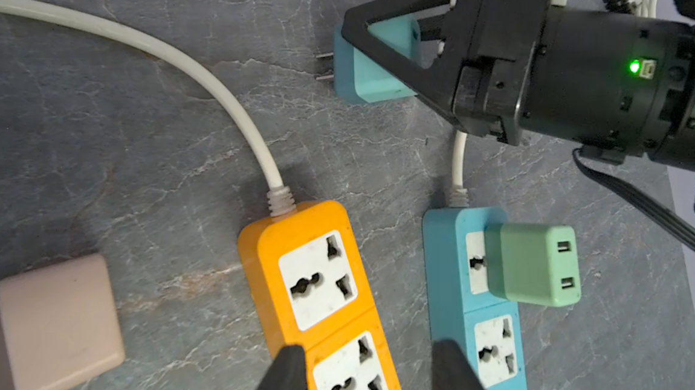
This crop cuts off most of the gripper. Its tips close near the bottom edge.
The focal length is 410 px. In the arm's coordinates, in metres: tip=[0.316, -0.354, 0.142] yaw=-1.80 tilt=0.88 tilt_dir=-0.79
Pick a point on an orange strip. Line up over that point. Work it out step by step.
Orange strip: pixel (318, 278)
Spot straight below the gripper: (215, 307)
Gap right in the picture: about 0.040 m
Gap up in the picture: about 0.012 m
Picture right, in the arm's axes = (cos(yaw), sin(yaw)) = (cos(-1.80), sin(-1.80)) = (-0.227, -0.974)
Picture up, in the arm's axes = (-sin(yaw), cos(yaw)) = (0.974, -0.227)
Move = gap right * picture right + gap up * picture up = 0.040 * (-0.227, -0.974) + 0.012 * (0.974, -0.227) = (0.003, -0.042) m
Goal = tip + move = (0.316, -0.354) + (0.003, -0.042) = (0.319, -0.396) m
Length of the move = sqrt(0.003^2 + (-0.042)^2) = 0.042 m
Already lined up (within 0.02 m)? 0.042 >= 0.02, so no
